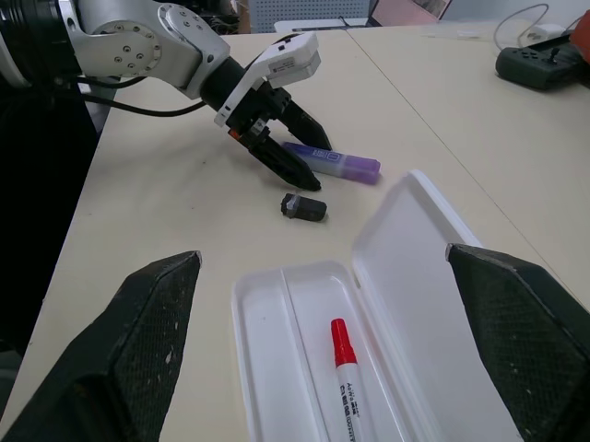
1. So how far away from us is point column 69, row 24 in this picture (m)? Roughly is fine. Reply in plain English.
Somewhere near 0.25 m.
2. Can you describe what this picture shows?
A robot arm with a black gripper reaches toward a purple pen-like object on a pale table, with a white plastic case holding a red-capped marker in front and dark gripper fingers at the edges of the view.
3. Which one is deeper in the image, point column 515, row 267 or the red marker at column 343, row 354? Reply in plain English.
The more distant is the red marker at column 343, row 354.
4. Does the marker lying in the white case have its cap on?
Yes, its red cap is on.
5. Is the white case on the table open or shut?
Open
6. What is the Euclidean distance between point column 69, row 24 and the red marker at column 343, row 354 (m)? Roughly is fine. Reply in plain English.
It comes to 0.29 m.
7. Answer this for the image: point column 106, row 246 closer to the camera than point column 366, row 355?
no
